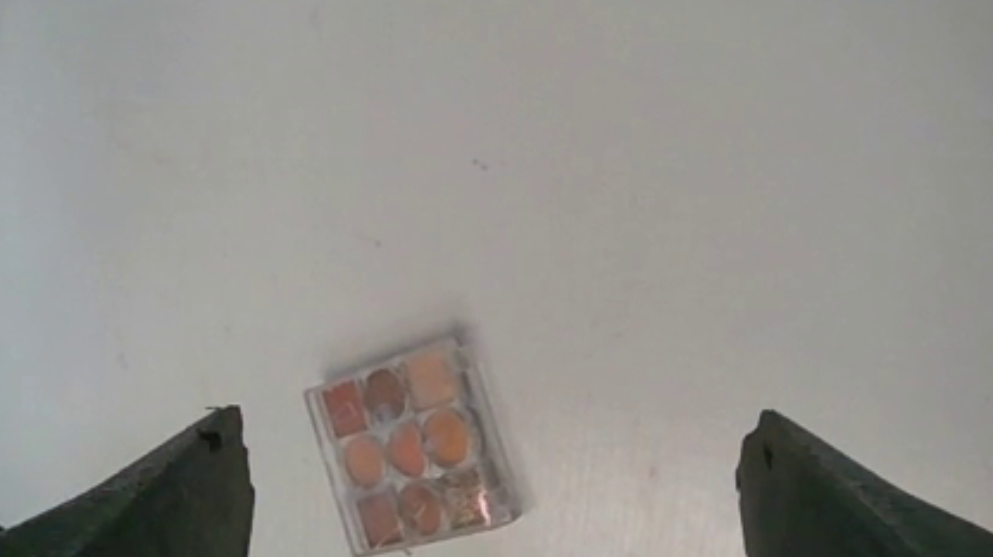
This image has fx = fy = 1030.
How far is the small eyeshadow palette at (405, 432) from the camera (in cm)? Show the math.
True span ~ 6.5 cm
Endpoints: (384, 362), (439, 540)
Span in the image = sqrt((439 - 384)**2 + (540 - 362)**2) = 186 px
Distance = focal length * true span / span in the image = 1030 * 6.5 / 186 = 36.0 cm
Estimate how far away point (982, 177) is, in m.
0.25
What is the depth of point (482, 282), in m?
0.34
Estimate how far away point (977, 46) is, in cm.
24.9
